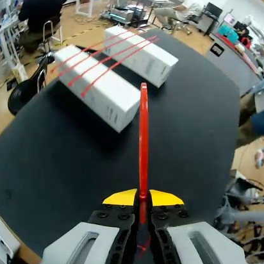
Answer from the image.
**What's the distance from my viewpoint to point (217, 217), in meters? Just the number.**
0.814

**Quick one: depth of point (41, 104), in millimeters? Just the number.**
334

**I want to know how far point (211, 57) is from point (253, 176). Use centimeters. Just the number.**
191.3

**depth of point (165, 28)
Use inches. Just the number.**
73.5

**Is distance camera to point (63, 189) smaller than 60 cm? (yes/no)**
Yes.

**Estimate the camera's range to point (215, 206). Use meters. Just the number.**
0.322

